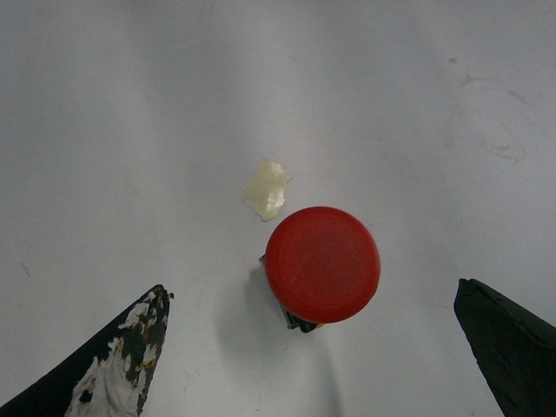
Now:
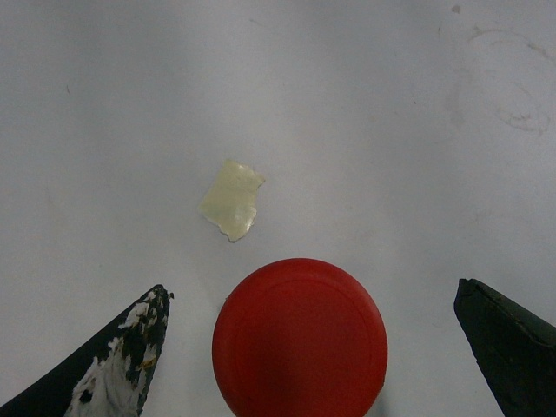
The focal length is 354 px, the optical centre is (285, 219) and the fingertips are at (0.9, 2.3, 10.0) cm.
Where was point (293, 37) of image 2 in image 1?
[321, 72]
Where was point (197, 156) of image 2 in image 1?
[241, 155]
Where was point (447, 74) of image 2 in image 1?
[443, 109]
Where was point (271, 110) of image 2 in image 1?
[301, 125]
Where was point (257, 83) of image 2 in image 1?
[292, 104]
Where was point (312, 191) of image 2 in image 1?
[329, 188]
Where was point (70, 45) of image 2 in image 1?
[151, 65]
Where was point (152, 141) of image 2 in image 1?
[208, 141]
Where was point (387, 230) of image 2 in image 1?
[386, 225]
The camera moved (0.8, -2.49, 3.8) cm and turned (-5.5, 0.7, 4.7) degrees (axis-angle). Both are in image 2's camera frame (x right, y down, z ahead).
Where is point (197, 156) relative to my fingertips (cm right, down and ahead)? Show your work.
Match in image 1: (241, 155)
Lens distortion: small
With the camera's turn undone = (241, 155) rotated by (5.5, -0.7, -4.7) degrees = (229, 123)
Disparity in y = 123 − 156 = -33 px
Pixels from centre = 123 − 219 = -96 px
Depth = (focal length × move down − pixels from centre × move ahead) ÷ disparity = (354 × (-2.49) − (-96) × 3.8) ÷ (-33) = (-881.46 − (-364.8)) ÷ (-33) = -516.66 ÷ (-33) = 15.7 cm
Right of the camera = (x − centre x) × depth ÷ focal length = (197 − 285) × 15.7 ÷ 354 = -3.9 cm
Down from the camera = (y − centre y) × depth ÷ focal length = (156 − 219) × 15.7 ÷ 354 = -2.8 cm
From the fingertips = (right, down, depth) − fingertips = (-3.9, -2.8, 15.7) − (0.9, 2.3, 10.0) = (-4.8, -5.1, 5.7) cm
Would closing now pinch that exact spot? no
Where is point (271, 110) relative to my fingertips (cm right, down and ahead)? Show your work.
Match in image 1: (301, 125)
Lens distortion: small
With the camera's turn undone = (301, 125) rotated by (5.5, -0.7, -4.7) degrees = (288, 87)
Disparity in y = 87 − 110 = -23 px
Pixels from centre = 87 − 219 = -132 px
Depth = (focal length × move down − pixels from centre × move ahead) ÷ disparity = (354 × (-2.49) − (-132) × 3.8) ÷ (-23) = (-881.46 − (-501.6)) ÷ (-23) = -379.86 ÷ (-23) = 16.5 cm
Right of the camera = (x − centre x) × depth ÷ focal length = (271 − 285) × 16.5 ÷ 354 = -0.7 cm
Down from the camera = (y − centre y) × depth ÷ focal length = (110 − 219) × 16.5 ÷ 354 = -5.1 cm
From the fingertips = (right, down, depth) − fingertips = (-0.7, -5.1, 16.5) − (0.9, 2.3, 10.0) = (-1.6, -7.4, 6.5) cm
Would closing now pinch that exact spot? no
